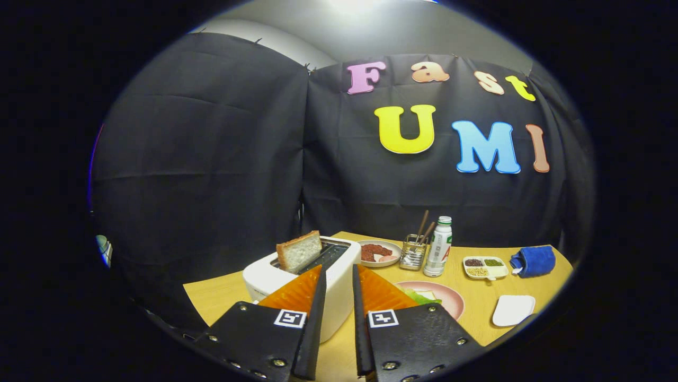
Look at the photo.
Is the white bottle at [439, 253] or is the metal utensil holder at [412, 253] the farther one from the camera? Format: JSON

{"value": "metal utensil holder"}

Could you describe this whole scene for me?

A wooden table set with food and kitchen items stands in front of black cloth hung as a backdrop, with large colourful letters on it spelling "Fast UMI". On the table are a white toaster with a slice of bread sticking out, plates of food, a bottle, a utensil holder and a blue cloth-like item. A gripper with orange and black fingers reaches in from the bottom of the view.

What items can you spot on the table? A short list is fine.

Toaster, bread, plates of food, utensil holder, bottle, sectioned dish, blue cloth-like item, white dish or lid

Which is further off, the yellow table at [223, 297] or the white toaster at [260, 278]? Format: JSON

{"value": "yellow table"}

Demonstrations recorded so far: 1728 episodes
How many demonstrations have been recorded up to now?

1728 episodes

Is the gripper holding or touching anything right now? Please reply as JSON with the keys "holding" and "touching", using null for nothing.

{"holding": null, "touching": null}

